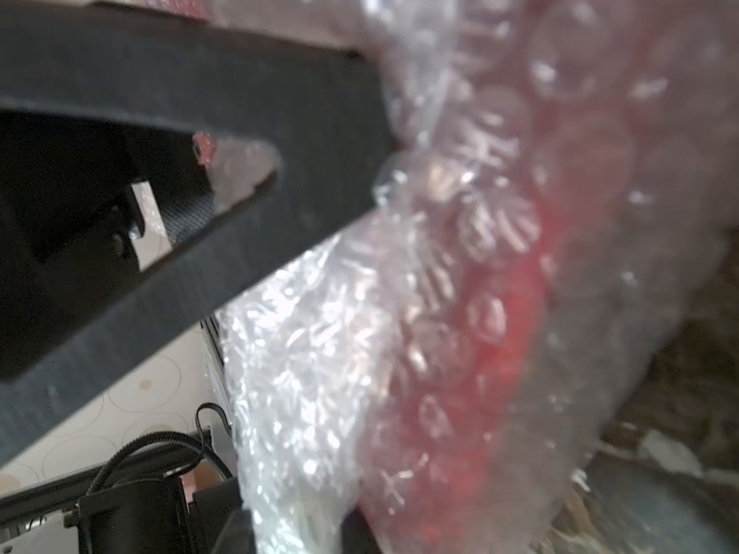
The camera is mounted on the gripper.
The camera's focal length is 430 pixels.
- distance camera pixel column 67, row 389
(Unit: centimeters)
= 5.3
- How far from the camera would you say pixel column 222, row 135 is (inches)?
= 2.0
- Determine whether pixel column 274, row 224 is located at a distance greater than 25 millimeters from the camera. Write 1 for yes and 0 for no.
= 1
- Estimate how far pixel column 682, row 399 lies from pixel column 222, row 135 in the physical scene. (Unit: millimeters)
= 89
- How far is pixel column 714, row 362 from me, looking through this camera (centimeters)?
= 8.2
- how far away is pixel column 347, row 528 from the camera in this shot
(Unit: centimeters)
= 8.3
